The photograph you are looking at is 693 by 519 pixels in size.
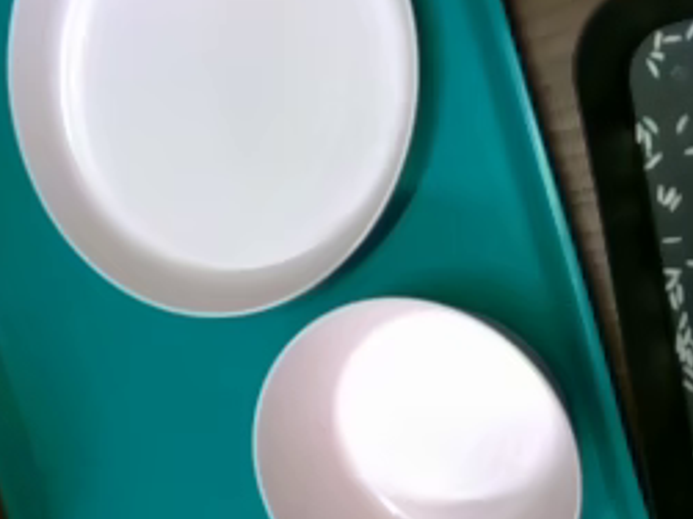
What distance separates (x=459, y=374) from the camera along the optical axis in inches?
13.28

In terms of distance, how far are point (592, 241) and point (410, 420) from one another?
101 mm

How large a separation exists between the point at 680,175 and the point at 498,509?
0.467 ft

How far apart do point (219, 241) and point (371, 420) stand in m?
0.097

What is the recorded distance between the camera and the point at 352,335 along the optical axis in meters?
0.339

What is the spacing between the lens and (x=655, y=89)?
11.65 inches

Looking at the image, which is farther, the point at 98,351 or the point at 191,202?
the point at 98,351

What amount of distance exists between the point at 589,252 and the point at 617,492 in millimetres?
88

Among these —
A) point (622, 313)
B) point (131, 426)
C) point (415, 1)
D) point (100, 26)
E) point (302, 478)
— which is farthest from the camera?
point (131, 426)

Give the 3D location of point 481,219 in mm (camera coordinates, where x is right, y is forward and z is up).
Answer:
(50, 329, 14)

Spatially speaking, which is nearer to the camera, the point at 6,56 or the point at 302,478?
the point at 302,478

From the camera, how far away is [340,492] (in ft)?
1.179

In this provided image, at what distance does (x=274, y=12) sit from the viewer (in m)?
0.351

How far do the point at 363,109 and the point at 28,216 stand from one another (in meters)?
0.180

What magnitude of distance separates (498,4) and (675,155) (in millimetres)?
78

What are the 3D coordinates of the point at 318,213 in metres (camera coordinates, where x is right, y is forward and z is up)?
(-0.010, 0.354, 0.017)

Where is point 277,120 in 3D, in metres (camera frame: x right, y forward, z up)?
(-0.026, 0.357, 0.054)

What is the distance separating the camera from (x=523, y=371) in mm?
325

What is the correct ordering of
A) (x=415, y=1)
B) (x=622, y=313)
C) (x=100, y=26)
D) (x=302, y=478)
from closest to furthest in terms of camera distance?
(x=622, y=313), (x=415, y=1), (x=302, y=478), (x=100, y=26)

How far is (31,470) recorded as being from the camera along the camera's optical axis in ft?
1.460

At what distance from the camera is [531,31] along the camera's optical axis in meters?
0.310

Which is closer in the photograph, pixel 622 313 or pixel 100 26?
pixel 622 313

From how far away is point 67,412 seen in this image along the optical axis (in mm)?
433
